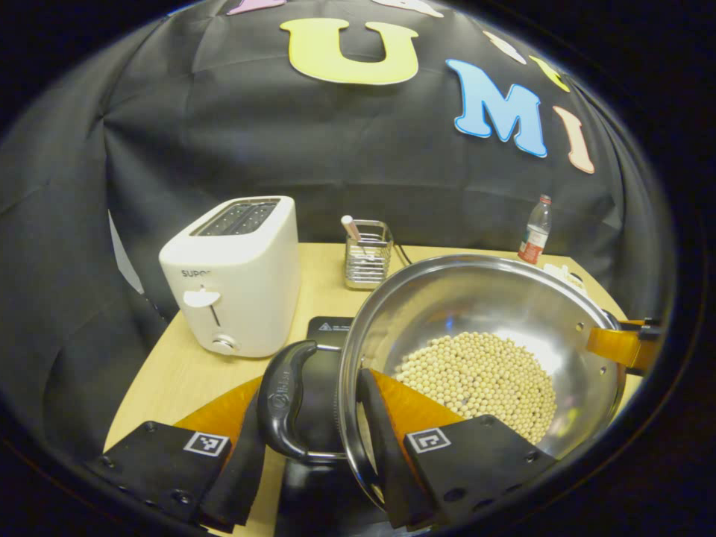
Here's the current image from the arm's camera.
What's the camera-distance offset of the steel pot at 478,297 beyond the white toaster at 235,276? about 3.8cm
Does the camera see the spot at 142,352 from a shorter distance than the black induction cooktop at 330,329? Reply YES or NO. NO
Check whether the spot at 466,385 lies at a greater depth than the spot at 151,123. Reply YES or NO. NO
How much distance lies between the steel pot at 478,297 and the black induction cooktop at 330,329, point to point? about 17.2cm
How far off is the spot at 389,232 from the white toaster at 235,276? about 31.8cm
